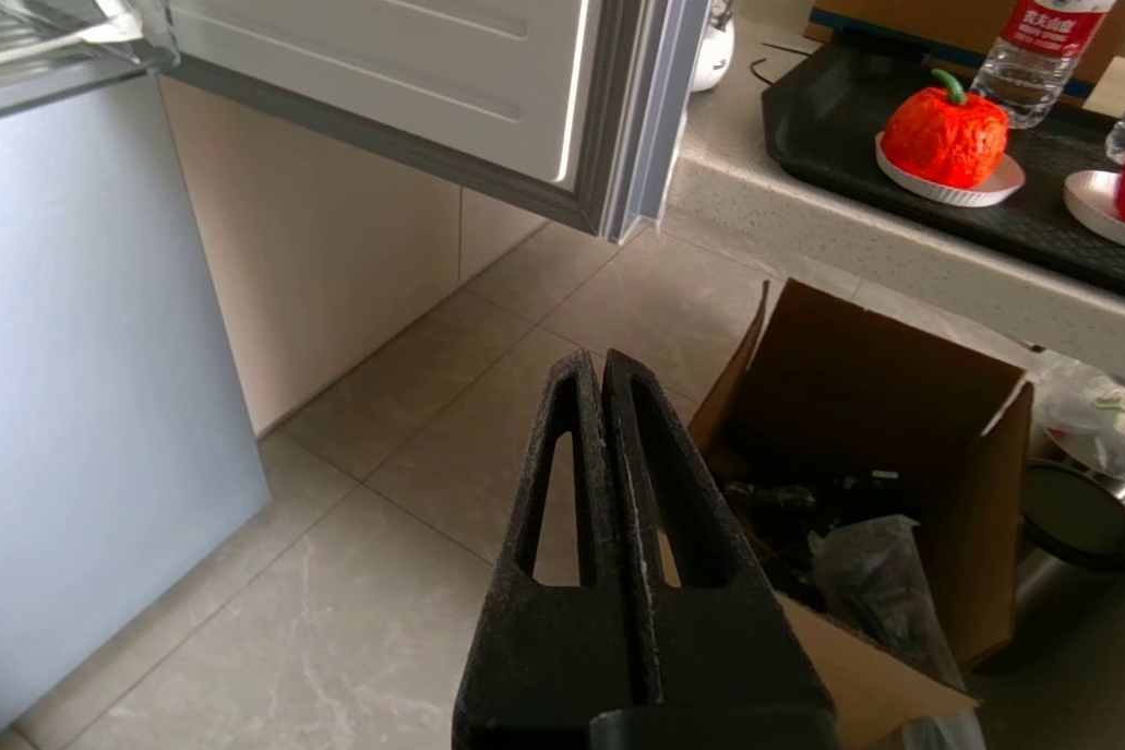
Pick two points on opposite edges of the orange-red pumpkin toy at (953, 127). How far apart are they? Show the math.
True size ≈ 6.7 cm
Endpoints: (920, 177), (975, 95)
Size in pixels = √((975 - 920)² + (177 - 95)²) = 99 px
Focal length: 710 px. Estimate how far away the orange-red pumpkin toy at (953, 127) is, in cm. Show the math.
Distance = focal length × true size / size in pixels = 710 × 6.7 / 99 = 48.1 cm
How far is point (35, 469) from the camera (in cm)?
79.9
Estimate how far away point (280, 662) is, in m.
1.044
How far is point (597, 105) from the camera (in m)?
0.454
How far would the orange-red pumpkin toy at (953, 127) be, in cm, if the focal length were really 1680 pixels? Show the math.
Distance = focal length × true size / size in pixels = 1680 × 6.7 / 99 = 113.7 cm
